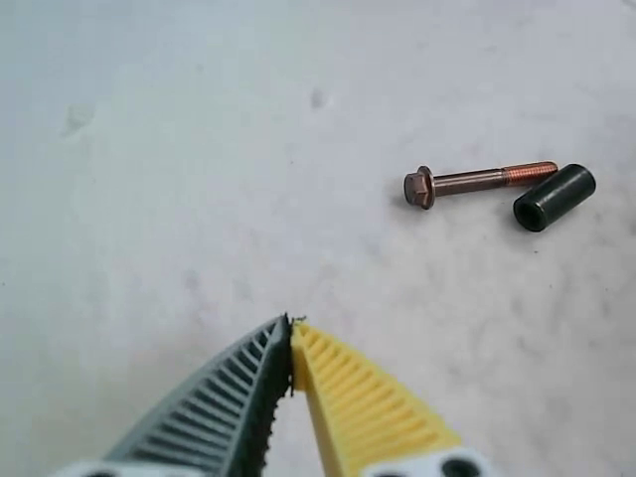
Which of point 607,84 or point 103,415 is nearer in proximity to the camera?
point 103,415

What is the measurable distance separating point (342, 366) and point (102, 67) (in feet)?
0.929

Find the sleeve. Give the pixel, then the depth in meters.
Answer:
(554, 197), 0.209 meters

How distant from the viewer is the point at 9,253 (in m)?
0.226

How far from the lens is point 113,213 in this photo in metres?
0.234

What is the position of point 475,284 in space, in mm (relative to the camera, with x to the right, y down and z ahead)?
(70, 19, 201)

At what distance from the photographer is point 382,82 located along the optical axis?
0.868ft

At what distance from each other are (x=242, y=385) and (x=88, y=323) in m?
0.140

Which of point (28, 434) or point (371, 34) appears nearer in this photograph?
point (28, 434)

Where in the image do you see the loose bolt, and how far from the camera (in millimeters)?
(477,182), 222 millimeters

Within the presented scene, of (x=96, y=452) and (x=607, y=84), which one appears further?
(x=607, y=84)

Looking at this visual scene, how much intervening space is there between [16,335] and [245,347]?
14.8cm

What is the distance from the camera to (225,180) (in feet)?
0.783

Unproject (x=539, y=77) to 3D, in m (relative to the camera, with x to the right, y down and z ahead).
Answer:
(0.128, -0.096, 0.262)

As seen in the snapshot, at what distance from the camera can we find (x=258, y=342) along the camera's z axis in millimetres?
121

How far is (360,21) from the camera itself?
11.88 inches

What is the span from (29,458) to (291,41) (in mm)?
265

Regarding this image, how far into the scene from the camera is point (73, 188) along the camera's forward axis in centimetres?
24.5

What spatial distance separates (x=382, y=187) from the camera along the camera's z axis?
0.228m
